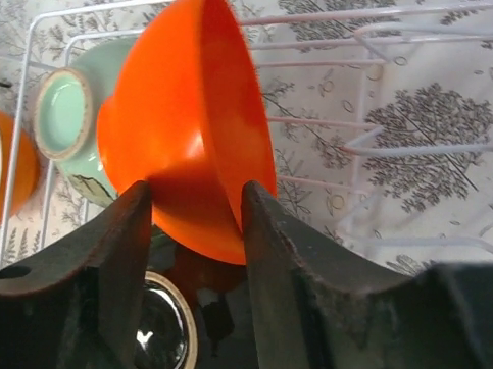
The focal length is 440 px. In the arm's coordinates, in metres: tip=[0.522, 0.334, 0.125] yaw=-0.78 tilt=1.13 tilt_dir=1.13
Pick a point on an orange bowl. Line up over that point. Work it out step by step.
Orange bowl: at (181, 128)
Where the gripper would land: (196, 187)
Gap right in the image: about 0.007 m, after correcting for the viewing angle (in raw pixels, the point is left of the landing spot)
Gap up in the image: about 0.017 m
Image right, in the arm's axes = (cos(yaw), sin(yaw)) = (cos(-0.78), sin(-0.78)) = (0.711, -0.703)
Image up, in the arm's axes = (-sin(yaw), cos(yaw)) = (0.703, 0.711)
Move = gap right * image right + gap up * image up = 0.007 * (0.711, -0.703) + 0.017 * (0.703, 0.711) = (0.017, 0.007) m
Target = tip + move = (0.522, 0.334) + (0.017, 0.007) = (0.539, 0.341) m
Distance to move = sqrt(0.017^2 + 0.007^2) = 0.018 m
Lined up before moving (within 0.02 m)? 0.018 < 0.02, so yes
